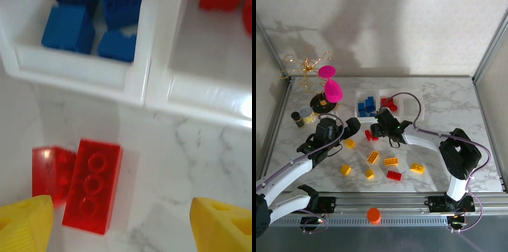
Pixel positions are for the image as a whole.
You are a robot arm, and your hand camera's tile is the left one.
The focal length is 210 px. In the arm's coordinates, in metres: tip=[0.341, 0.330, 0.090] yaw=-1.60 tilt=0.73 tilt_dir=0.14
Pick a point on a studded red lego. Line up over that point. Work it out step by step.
Studded red lego: pixel (92, 184)
Going straight down, the gripper lands at: (136, 199)
Gap right in the image ≈ -0.031 m
Gap up in the image ≈ 0.011 m
Image right, in the arm's axes = (cos(yaw), sin(yaw)) = (cos(-1.60), sin(-1.60)) = (-0.029, -1.000)
Image up, in the arm's axes = (-sin(yaw), cos(yaw)) = (1.000, -0.029)
Move = gap right * image right + gap up * image up = -0.031 * (-0.029, -1.000) + 0.011 * (1.000, -0.029) = (0.012, 0.031) m
Target = tip + move = (0.341, 0.330) + (0.012, 0.031) = (0.353, 0.361) m
Length of the move = sqrt(0.012^2 + 0.031^2) = 0.033 m
Lined up already (within 0.02 m)? 0.033 >= 0.02, so no
